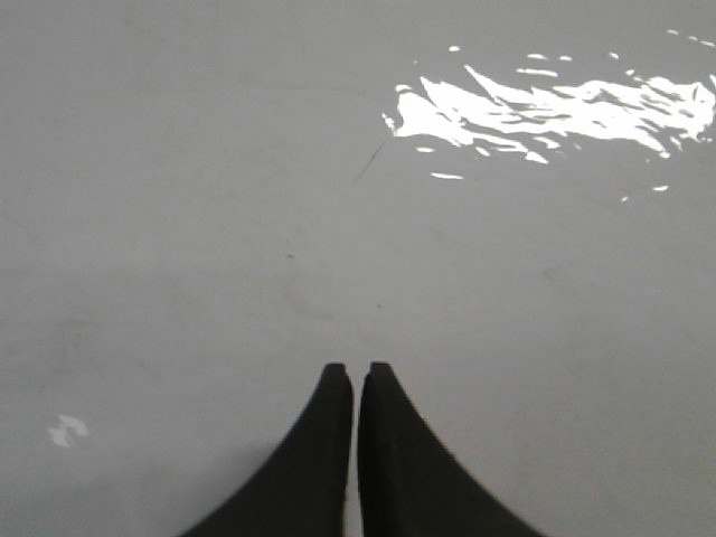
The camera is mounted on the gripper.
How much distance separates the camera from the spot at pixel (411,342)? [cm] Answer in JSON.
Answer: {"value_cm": 16.2}
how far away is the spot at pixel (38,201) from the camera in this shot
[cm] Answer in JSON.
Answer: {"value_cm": 16.8}
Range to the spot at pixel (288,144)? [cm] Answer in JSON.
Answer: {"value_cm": 17.6}
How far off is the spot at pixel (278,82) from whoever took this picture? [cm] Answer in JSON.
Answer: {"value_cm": 18.0}
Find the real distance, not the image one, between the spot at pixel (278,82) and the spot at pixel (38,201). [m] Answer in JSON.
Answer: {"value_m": 0.082}
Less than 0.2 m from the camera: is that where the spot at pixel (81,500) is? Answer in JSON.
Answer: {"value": true}
